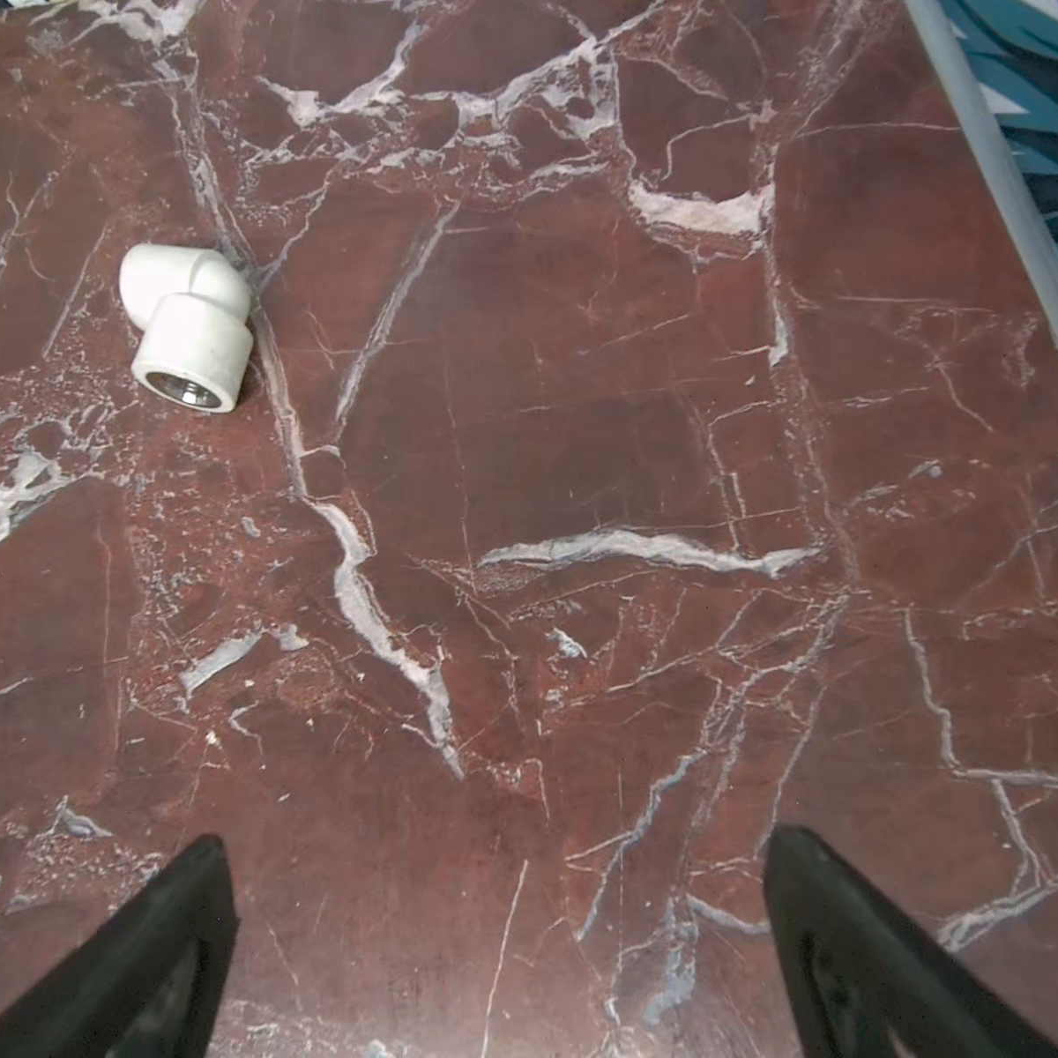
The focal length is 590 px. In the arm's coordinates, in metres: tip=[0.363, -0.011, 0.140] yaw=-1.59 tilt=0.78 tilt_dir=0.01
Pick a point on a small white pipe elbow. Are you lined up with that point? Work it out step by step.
Small white pipe elbow: at (187, 295)
Going straight down, the gripper lands at: (511, 788)
Offset right in the picture ≈ -0.127 m
Offset up in the picture ≈ 0.167 m
Picture right, in the arm's axes = (cos(yaw), sin(yaw)) = (cos(-1.59), sin(-1.59)) = (-0.019, -1.000)
Picture up, in the arm's axes = (-sin(yaw), cos(yaw)) = (1.000, -0.019)
Move = offset right × picture right + offset up × picture up = -0.127 × (-0.019, -1.000) + 0.167 × (1.000, -0.019) = (0.169, 0.124) m
Goal = tip + move = (0.363, -0.011) + (0.169, 0.124) = (0.532, 0.113) m
Length of the move = √(0.169² + 0.124²) = 0.210 m
Lined up (within 0.02 m)? 0.210 ≥ 0.02, so no
